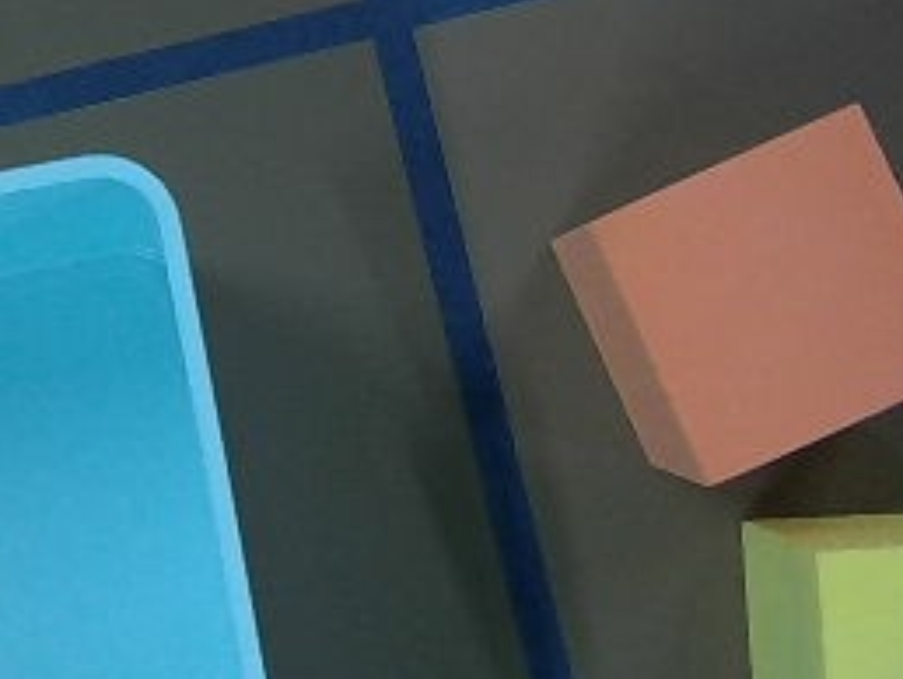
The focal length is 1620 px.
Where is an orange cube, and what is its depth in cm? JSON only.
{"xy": [761, 299], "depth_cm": 34.2}
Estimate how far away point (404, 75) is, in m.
0.405
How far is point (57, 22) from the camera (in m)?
0.407
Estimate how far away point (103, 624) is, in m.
0.398
